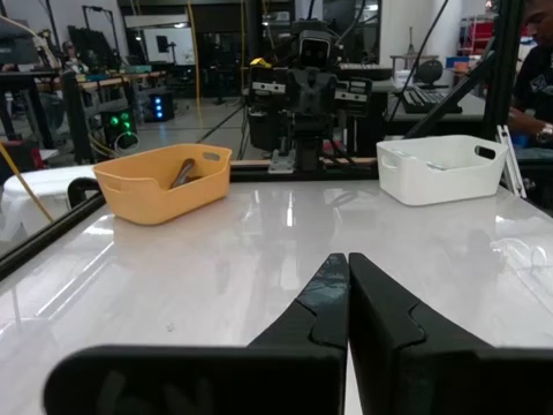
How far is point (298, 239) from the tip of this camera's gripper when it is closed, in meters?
0.422

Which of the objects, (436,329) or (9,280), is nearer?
(436,329)

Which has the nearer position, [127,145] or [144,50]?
[127,145]

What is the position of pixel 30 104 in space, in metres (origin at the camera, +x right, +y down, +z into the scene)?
(-1.883, -0.792, 3.020)

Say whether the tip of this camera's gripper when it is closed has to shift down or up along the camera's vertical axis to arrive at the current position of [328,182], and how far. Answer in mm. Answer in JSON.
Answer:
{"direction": "up", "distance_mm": 69}

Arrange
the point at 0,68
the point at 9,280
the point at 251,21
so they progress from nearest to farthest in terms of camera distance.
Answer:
1. the point at 9,280
2. the point at 251,21
3. the point at 0,68

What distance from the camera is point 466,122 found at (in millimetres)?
784

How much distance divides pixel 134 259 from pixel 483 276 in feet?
1.441

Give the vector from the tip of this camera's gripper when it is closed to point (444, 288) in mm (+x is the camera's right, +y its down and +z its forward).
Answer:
(165, 70, 288)

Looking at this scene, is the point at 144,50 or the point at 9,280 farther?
the point at 144,50

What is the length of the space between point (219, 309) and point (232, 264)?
0.292ft

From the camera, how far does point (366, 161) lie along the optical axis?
79.9cm

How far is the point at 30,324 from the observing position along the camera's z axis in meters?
0.402

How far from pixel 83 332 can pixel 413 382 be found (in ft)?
1.325

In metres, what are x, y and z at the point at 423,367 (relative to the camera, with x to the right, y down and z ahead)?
(0.020, 0.022, 0.049)

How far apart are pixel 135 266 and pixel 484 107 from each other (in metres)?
0.678

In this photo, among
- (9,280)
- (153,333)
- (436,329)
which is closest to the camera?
(436,329)

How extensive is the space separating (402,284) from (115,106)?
334.8 centimetres

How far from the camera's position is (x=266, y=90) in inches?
22.29

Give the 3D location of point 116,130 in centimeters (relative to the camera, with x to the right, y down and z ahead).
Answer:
(-134.1, -64.7, 327.2)

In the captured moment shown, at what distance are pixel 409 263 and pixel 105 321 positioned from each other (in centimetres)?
34.8

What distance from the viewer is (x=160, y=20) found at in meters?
3.783

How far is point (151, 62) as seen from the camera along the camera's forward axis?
3.906m

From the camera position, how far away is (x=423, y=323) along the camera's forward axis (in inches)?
2.49

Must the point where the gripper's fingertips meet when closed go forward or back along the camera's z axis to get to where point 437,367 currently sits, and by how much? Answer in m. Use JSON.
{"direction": "back", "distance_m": 0.064}

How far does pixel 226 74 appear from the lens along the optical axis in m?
3.832

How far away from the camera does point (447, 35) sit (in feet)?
10.454
